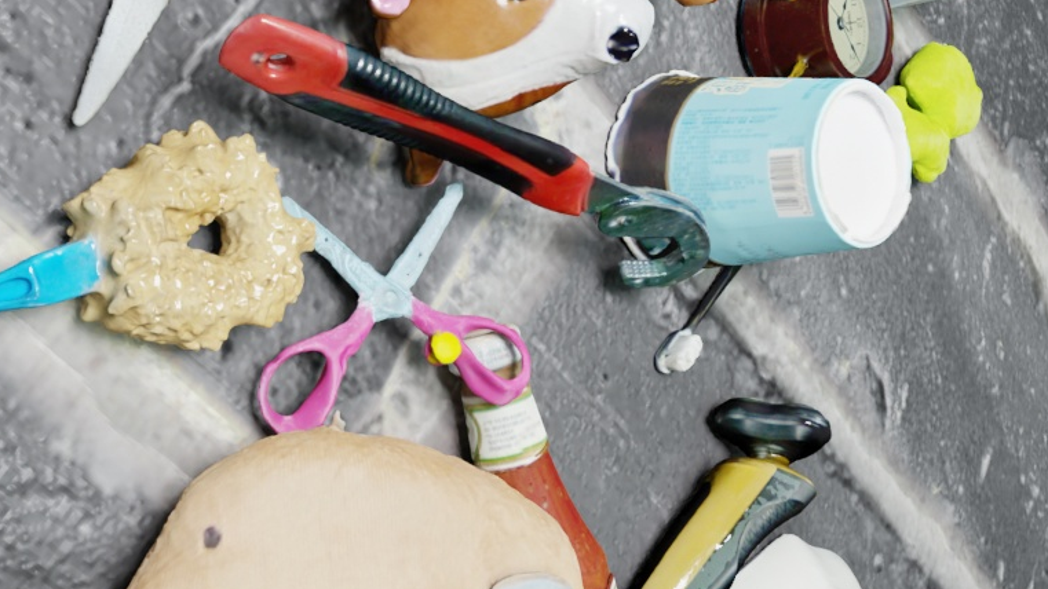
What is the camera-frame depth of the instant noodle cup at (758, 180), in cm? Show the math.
Edge pixels: (605, 165), (911, 177)
Real span parallel to the image plane ≈ 15.2 cm
Apparent span = √((911 - 605)² + (177 - 165)²) = 306 px
Focal length ≈ 1260 px
Distance = focal length × real span / apparent span = 1260 × 15.2 / 306 = 62.6 cm
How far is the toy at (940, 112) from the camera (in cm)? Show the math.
Edge pixels: (911, 56), (945, 169)
Real span parallel to the image plane ≈ 7.6 cm
Apparent span = √((945 - 911)² + (169 - 56)²) = 118 px
Distance = focal length × real span / apparent span = 1260 × 7.6 / 118 = 81.2 cm
